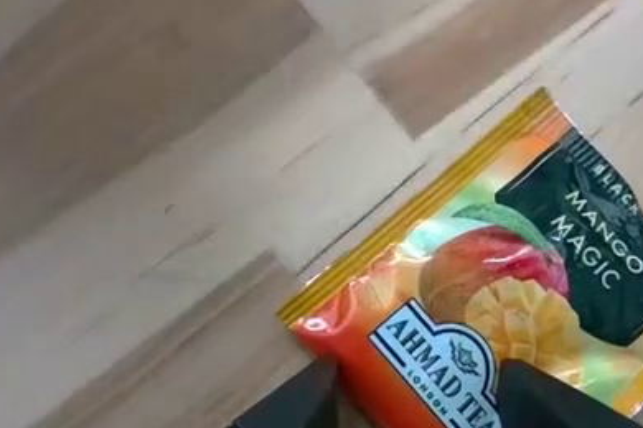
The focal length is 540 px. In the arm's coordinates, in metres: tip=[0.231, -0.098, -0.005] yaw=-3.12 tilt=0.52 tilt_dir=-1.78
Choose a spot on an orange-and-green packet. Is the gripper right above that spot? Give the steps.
Orange-and-green packet: pixel (516, 331)
Going straight down, the gripper lands at: (429, 387)
Offset right in the image ≈ 0.017 m
Offset up in the image ≈ 0.011 m
Image right, in the arm's axes = (cos(yaw), sin(yaw)) = (cos(-3.12), sin(-3.12)) = (-1.000, -0.022)
Image up, in the arm's axes = (-sin(yaw), cos(yaw)) = (0.022, -1.000)
Move = offset right × image right + offset up × image up = 0.017 × (-1.000, -0.022) + 0.011 × (0.022, -1.000) = (-0.017, -0.011) m
Goal = tip + move = (0.231, -0.098) + (-0.017, -0.011) = (0.214, -0.109) m
Length of the move = √((-0.017)² + (-0.011)²) = 0.02025 m
Lined up (within 0.02 m)? 0.02025 ≥ 0.02, so no
